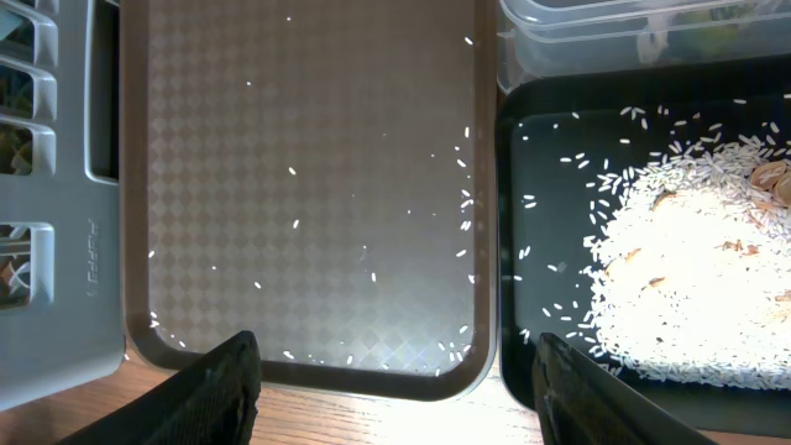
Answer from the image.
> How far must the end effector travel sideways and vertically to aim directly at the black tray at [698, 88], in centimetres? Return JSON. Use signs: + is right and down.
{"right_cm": 17.4, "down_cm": -4.6}
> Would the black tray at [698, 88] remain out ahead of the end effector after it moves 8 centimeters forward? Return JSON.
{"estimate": true}
